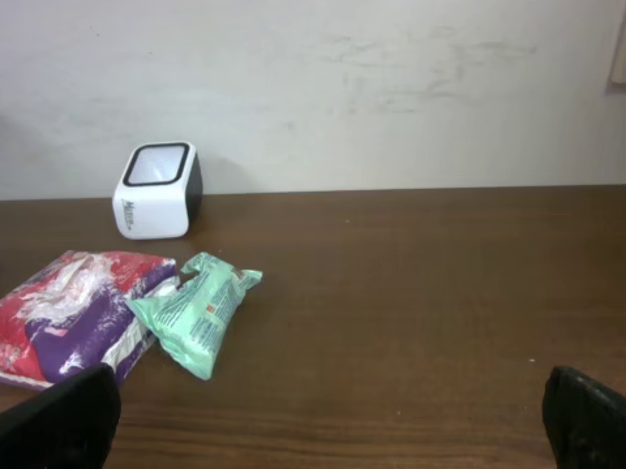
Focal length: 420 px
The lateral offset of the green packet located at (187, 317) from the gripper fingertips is 11.0 cm left.
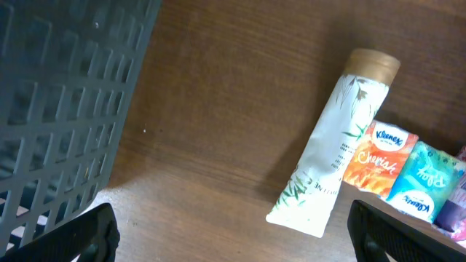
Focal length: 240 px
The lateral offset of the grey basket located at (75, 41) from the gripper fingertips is 11.0 cm left.
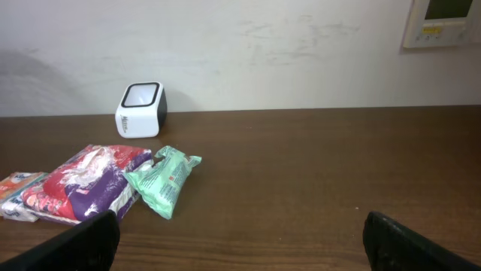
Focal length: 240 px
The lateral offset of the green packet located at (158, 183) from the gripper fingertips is 11.0 cm left.
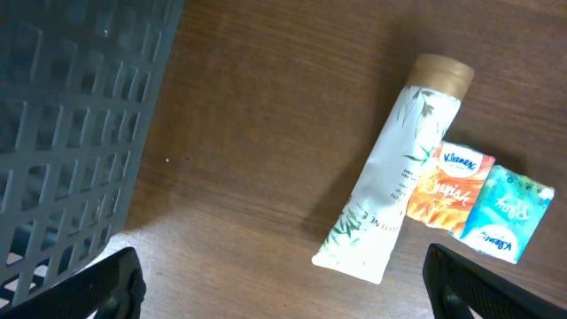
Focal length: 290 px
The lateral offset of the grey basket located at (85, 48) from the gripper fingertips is 12.0 cm left.
